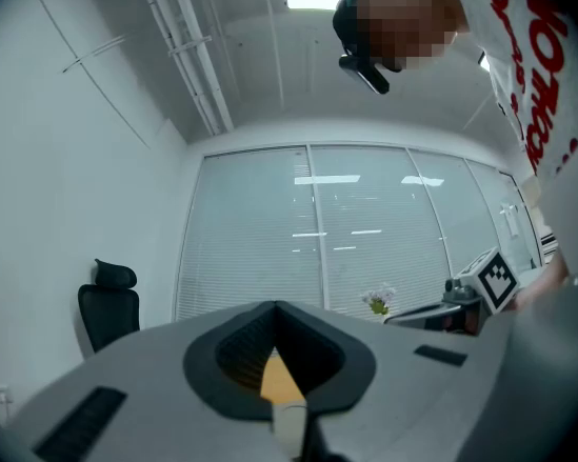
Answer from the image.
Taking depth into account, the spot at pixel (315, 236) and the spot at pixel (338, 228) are 6.9 in apart.
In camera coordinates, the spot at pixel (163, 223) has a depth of 44.3 in.
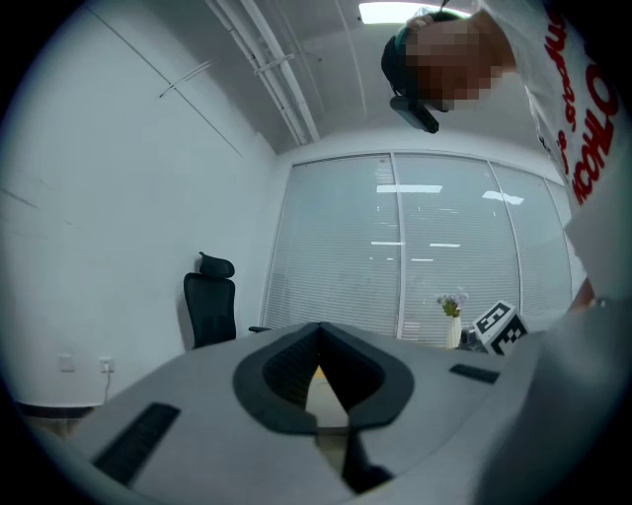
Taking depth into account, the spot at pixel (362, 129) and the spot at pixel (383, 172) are 27.5 in apart.
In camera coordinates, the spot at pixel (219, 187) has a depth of 39.6 in.
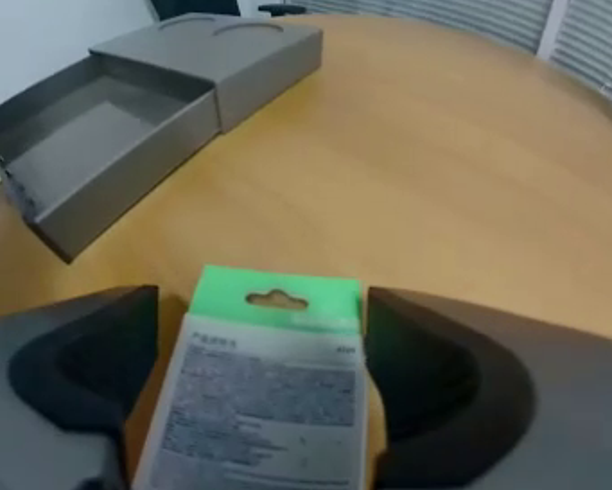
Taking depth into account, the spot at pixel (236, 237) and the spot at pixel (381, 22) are 23.7 in apart.
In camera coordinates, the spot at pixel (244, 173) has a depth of 7.3 in.
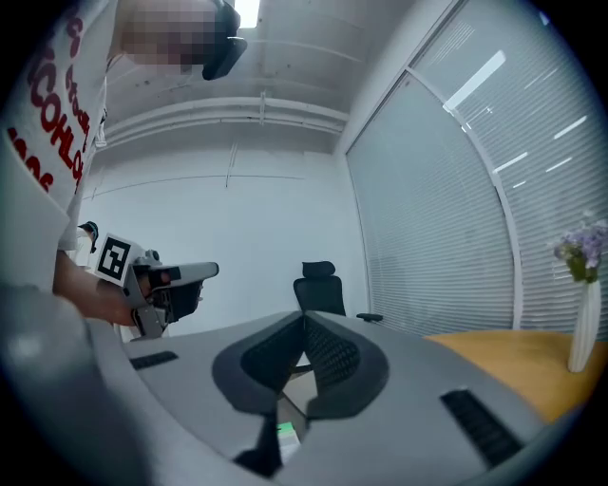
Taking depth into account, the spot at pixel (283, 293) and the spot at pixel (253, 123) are 87.6 in apart.
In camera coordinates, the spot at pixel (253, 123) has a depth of 64.2 in.
